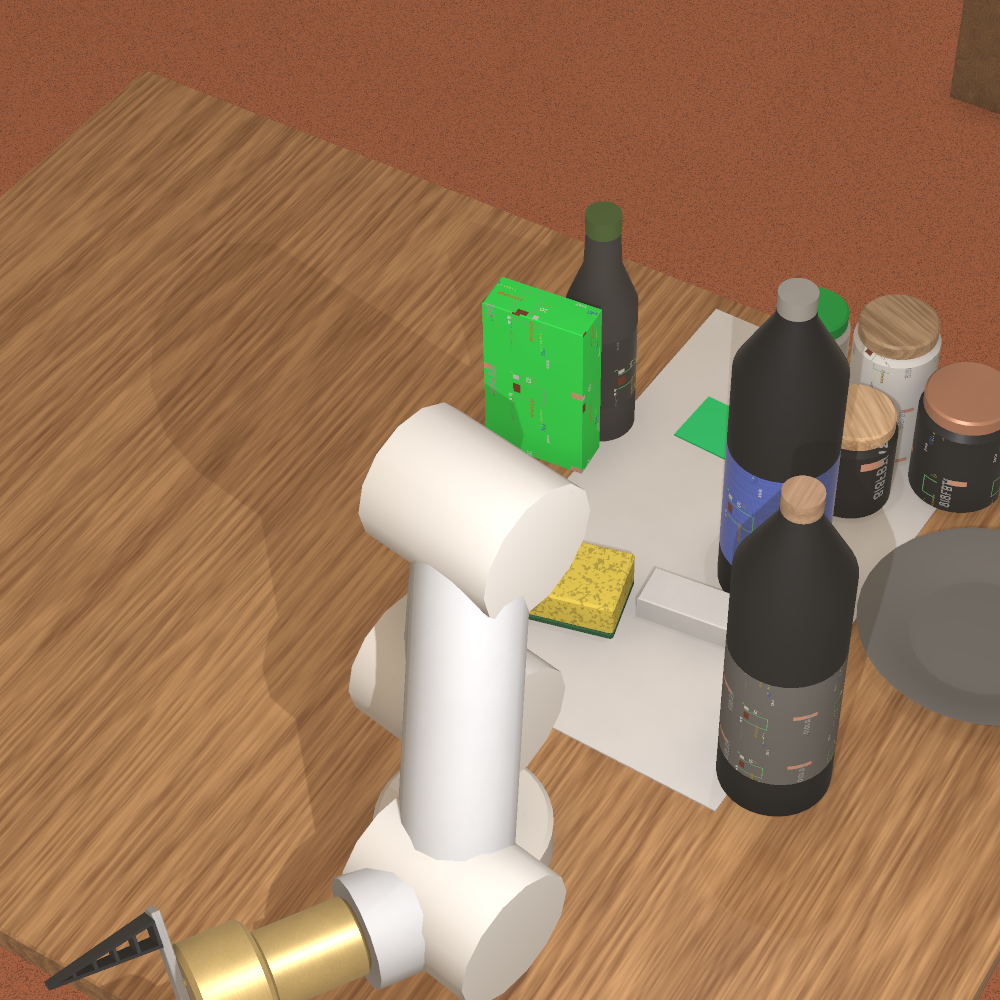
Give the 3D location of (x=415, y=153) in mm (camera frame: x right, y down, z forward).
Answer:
(-130, -532, 3797)

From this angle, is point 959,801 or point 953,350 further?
point 953,350

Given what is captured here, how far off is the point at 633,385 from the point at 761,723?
418mm

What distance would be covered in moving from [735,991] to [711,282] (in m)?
1.95

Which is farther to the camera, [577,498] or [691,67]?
[691,67]

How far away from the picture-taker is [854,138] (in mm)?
3804

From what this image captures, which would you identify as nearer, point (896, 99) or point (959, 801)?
point (959, 801)

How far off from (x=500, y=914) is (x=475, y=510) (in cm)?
25.8

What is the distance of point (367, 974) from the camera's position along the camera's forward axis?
162.4 centimetres

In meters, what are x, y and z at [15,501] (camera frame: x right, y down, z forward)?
(-0.409, 0.001, 2.090)

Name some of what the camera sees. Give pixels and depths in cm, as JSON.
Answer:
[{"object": "bottle", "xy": [618, 315], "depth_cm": 202.2}]

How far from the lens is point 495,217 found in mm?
2327

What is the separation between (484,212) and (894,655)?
640mm

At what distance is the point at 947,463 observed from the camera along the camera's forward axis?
2.02 metres

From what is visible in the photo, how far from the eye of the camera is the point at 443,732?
62.28 inches

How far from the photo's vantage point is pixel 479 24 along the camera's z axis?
4.02 metres

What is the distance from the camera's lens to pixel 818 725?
178.4 cm

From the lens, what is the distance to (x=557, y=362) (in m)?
2.02
